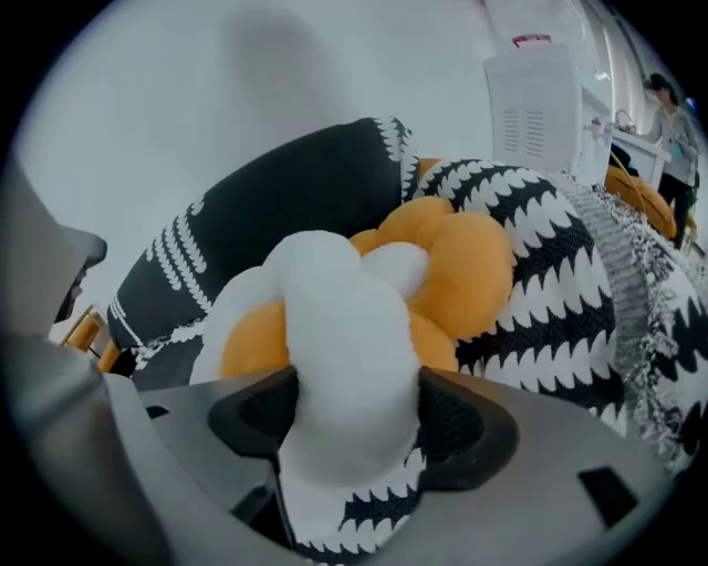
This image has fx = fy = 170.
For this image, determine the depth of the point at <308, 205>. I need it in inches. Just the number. 12.6
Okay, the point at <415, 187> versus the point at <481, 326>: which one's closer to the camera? point at <481, 326>
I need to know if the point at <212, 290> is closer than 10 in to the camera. Nope.
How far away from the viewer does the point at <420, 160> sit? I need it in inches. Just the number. 11.6
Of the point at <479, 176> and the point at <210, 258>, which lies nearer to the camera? point at <479, 176>
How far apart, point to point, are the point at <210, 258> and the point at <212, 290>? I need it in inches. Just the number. 3.5
